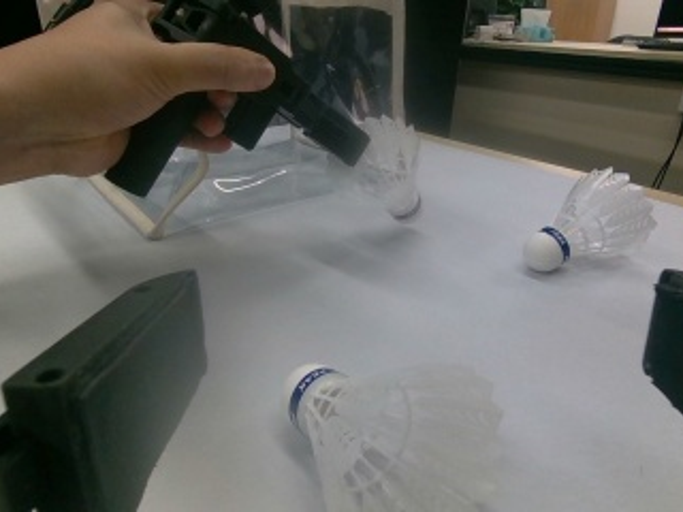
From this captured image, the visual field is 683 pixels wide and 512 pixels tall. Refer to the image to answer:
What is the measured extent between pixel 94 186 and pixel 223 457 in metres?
0.349

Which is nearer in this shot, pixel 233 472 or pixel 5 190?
pixel 233 472

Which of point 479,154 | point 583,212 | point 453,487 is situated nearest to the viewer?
point 453,487

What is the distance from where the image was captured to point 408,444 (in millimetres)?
172

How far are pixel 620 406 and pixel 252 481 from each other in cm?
15.1

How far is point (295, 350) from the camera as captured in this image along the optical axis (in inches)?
8.96

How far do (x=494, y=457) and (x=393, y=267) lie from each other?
0.151 m

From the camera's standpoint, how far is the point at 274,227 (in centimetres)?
35.9

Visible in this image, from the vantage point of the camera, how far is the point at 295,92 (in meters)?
0.258

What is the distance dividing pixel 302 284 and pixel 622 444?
0.182m

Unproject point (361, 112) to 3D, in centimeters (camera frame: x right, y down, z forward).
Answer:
(2.0, -13.1, 42.2)

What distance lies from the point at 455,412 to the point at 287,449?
6.8 cm

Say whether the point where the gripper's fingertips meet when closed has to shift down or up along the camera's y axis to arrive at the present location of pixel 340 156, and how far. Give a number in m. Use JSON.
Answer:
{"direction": "up", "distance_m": 0.071}

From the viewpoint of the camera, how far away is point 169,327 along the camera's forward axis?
0.077 m

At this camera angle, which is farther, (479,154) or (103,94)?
(479,154)

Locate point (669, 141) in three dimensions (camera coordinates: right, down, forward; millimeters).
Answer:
(964, -337, 1275)

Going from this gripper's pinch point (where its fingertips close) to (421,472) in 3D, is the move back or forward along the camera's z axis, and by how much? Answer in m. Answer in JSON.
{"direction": "forward", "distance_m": 0.052}

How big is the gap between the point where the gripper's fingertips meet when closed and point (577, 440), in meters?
0.114

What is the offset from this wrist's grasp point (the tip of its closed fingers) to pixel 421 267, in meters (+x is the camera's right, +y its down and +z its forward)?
(0.034, -0.001, 0.187)

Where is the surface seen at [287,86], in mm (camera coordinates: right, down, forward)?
(-29, -94, 258)

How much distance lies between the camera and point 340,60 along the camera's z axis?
0.398 metres

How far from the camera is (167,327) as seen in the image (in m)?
0.076

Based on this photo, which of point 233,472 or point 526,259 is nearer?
point 233,472

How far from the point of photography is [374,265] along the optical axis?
302 millimetres

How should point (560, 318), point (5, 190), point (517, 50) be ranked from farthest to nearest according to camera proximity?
point (517, 50) > point (5, 190) > point (560, 318)

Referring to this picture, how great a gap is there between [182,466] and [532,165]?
45.6cm

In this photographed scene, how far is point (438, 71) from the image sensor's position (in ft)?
4.468
